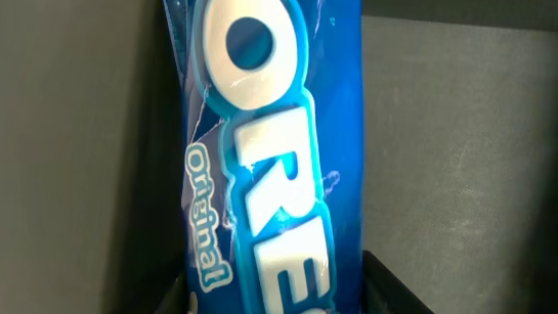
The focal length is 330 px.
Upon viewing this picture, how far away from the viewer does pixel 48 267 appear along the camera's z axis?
0.641 ft

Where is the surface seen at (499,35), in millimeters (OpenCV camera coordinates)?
(100, -56, 151)

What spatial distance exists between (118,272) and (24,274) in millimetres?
65

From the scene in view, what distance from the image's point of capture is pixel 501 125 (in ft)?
0.500

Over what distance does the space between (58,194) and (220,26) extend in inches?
7.05

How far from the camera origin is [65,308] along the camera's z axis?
194mm

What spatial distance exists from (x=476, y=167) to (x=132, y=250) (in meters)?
0.183

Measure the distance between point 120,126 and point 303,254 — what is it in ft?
0.506

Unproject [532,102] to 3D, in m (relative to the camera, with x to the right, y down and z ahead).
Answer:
(0.114, -0.024, 0.150)

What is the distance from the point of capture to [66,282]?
19.4cm

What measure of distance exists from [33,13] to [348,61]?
0.698 ft

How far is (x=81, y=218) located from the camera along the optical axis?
0.191m

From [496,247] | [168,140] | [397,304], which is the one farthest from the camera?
[168,140]

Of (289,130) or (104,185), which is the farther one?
(104,185)

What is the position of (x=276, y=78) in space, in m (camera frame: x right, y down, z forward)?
(0.000, -0.016, 0.068)

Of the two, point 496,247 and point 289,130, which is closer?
point 289,130

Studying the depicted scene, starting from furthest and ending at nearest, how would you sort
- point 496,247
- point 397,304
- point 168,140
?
1. point 168,140
2. point 496,247
3. point 397,304

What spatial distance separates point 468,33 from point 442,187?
2.86 inches

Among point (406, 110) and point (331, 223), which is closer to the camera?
point (331, 223)

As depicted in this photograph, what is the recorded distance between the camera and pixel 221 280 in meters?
0.069

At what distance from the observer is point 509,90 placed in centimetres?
15.1

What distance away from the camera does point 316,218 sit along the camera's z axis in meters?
0.070

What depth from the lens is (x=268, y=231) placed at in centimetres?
6.8
